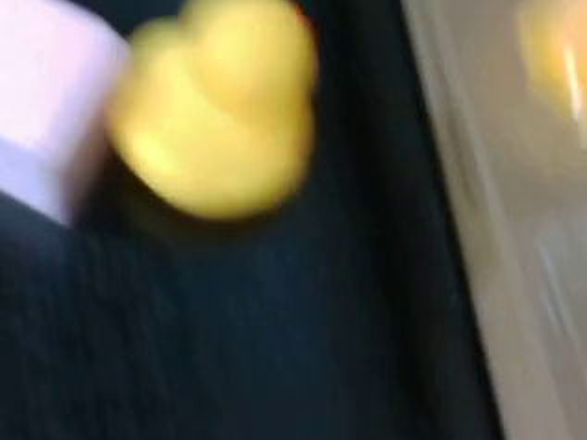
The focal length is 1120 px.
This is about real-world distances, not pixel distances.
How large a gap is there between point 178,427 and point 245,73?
0.090m

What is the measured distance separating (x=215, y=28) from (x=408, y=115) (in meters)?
0.073

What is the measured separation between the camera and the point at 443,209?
0.313 m

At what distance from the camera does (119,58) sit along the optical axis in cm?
28.1

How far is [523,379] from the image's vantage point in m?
0.274

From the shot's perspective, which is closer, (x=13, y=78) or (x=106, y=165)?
(x=13, y=78)

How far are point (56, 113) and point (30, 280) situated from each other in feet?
0.149

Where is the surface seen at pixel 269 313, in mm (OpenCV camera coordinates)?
(-6, 24, 295)

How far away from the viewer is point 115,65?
28.0cm

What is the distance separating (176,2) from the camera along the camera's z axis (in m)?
0.315

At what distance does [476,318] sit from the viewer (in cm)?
30.5

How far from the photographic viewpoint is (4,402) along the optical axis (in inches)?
10.83

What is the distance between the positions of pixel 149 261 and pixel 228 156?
3.4 centimetres

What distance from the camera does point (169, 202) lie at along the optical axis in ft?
0.979

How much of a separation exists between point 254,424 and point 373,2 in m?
0.128

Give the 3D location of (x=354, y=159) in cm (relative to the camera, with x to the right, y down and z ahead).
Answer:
(1.7, -1.7, 31.3)

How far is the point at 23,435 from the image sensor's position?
0.274m

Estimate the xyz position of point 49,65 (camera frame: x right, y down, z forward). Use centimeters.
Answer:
(-5.8, -3.7, 26.5)

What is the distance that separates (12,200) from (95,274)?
2.9 centimetres
